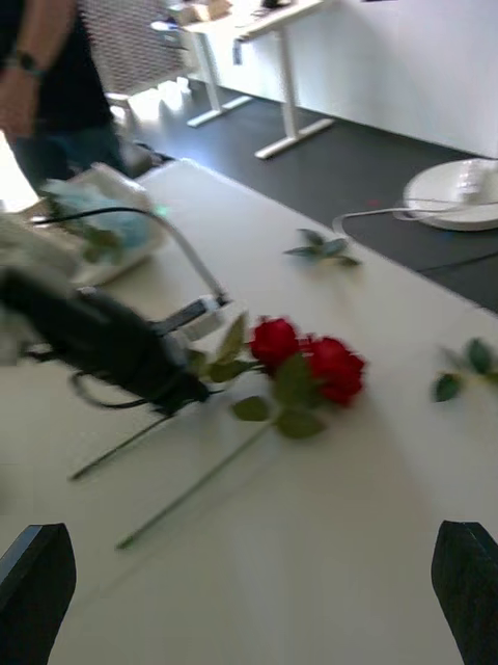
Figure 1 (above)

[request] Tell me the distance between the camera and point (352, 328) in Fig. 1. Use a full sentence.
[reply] Relative to the camera, point (352, 328) in Fig. 1 sits at a depth of 0.563 meters.
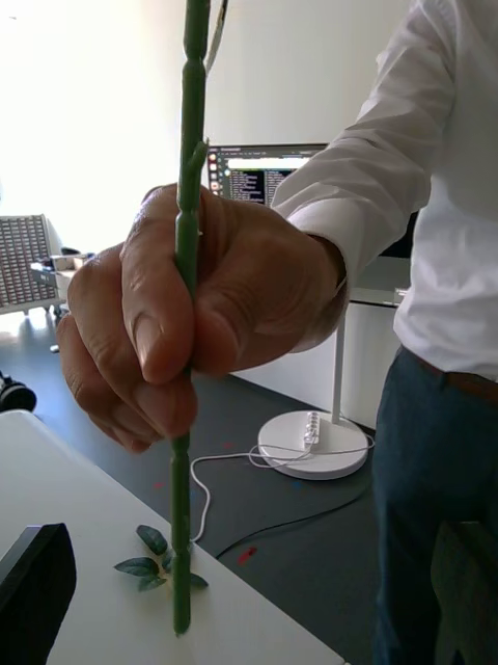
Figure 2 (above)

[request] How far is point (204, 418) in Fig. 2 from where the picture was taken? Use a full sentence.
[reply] Relative to the camera, point (204, 418) in Fig. 2 sits at a depth of 2.332 meters.
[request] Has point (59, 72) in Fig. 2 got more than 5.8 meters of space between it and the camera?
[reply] no
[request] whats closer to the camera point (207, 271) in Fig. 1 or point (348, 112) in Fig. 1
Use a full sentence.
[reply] For point (207, 271) in Fig. 1 versus point (348, 112) in Fig. 1, closer to the camera is point (207, 271) in Fig. 1.
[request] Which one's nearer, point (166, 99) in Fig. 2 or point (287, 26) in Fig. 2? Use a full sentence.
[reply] When point (166, 99) in Fig. 2 and point (287, 26) in Fig. 2 are compared by distance to the camera, the closer is point (287, 26) in Fig. 2.
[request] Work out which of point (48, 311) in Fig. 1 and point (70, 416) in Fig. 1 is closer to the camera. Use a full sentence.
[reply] In the comparison between point (48, 311) in Fig. 1 and point (70, 416) in Fig. 1, the closer to the camera is point (48, 311) in Fig. 1.
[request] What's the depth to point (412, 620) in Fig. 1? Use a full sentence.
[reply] The estimated depth of point (412, 620) in Fig. 1 from the camera is 0.334 meters.
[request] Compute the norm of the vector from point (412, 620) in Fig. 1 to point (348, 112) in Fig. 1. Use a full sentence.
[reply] Measured in 3D, the distance from point (412, 620) in Fig. 1 to point (348, 112) in Fig. 1 is 2.898 meters.
